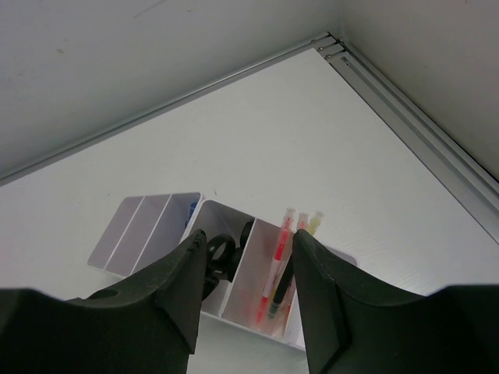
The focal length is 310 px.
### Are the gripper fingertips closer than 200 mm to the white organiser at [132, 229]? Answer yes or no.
no

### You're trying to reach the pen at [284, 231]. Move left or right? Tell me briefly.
The lateral correction needed for the pen at [284, 231] is to the right.

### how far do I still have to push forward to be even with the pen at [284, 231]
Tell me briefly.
To be level with the pen at [284, 231], the gripper must still advance 7.5 cm.

